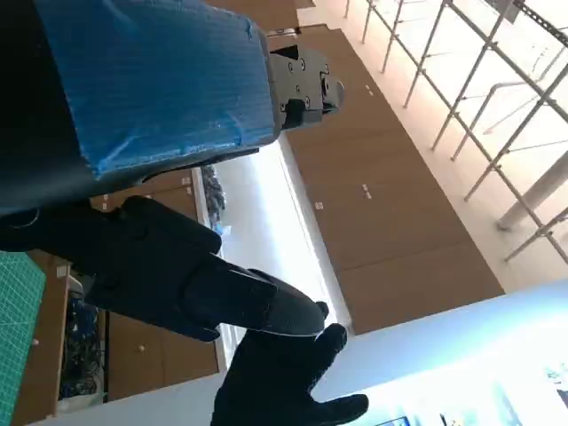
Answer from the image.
The distance from the camera to the surface at <275, 154> exceeds that to the surface at <418, 403> by 122 cm.
The distance from the camera to the surface at <305, 157> exceeds that to the surface at <316, 264> by 29 cm.
The distance from the camera to the surface at <442, 167> exceeds that to the surface at <436, 204> by 45 cm.
The surface at <518, 44> appears at a camera distance of 224 cm.
